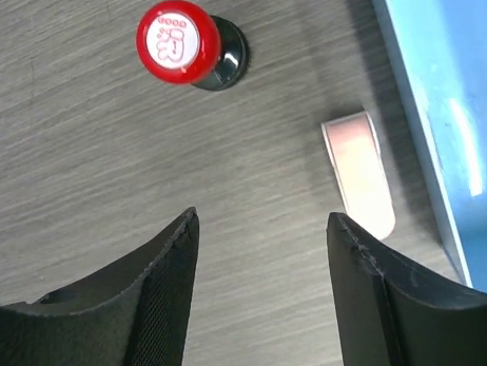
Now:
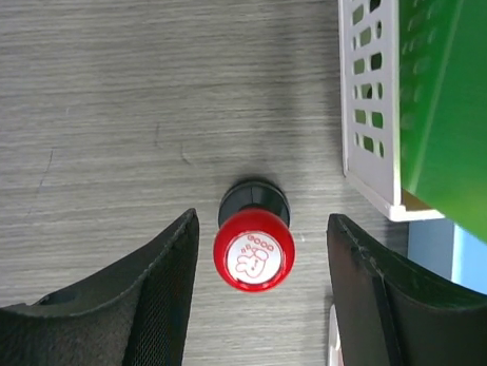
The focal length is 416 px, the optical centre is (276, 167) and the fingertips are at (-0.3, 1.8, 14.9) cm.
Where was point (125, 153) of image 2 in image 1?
[89, 41]
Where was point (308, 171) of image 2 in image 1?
out of view
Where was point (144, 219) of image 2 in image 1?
[123, 98]
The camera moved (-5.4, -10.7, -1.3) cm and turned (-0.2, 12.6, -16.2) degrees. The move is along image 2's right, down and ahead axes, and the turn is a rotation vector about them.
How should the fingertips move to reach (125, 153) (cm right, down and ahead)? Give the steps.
In image 1: (89, 41)
Lens distortion: small
Corrected for the turn = (89, 41) rotated by (0.2, -12.6, 16.2) degrees = (17, -44)
Shift in y = -44 - 153 = -197 px
Pixels from centre = -44 - 167 = -211 px
Depth = (focal length * move down - pixels from centre * move ahead) / shift = (416 * (-10.7) - (-211) * (-1.3)) / (-197) = (-4451.2 - 274.3) / (-197) = -4725.5 / (-197) = 24.0 cm
Right of the camera = (x - centre x) * depth / focal length = (125 - 276) * 24.0 / 416 = -8.7 cm
Down from the camera = (y - centre y) * depth / focal length = (153 - 167) * 24.0 / 416 = -0.8 cm
From the fingertips = (right, down, depth) - fingertips = (-8.7, -0.8, 24.0) - (-0.3, 1.8, 14.9) = (-8.4, -2.6, 9.1) cm
Between the fingers? no
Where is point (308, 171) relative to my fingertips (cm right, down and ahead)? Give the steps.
In image 1: out of view, so can't triangulate
Depth by eye ≈ 24.5 cm
Right of the camera = (x - centre x) * depth / focal length = (308 - 276) * 24.5 / 416 = 1.9 cm
Down from the camera = (y - centre y) * depth / focal length = (171 - 167) * 24.5 / 416 = 0.2 cm
From the fingertips = (right, down, depth) - fingertips = (1.9, 0.2, 24.5) - (-0.3, 1.8, 14.9) = (2.2, -1.6, 9.6) cm
Between the fingers? no
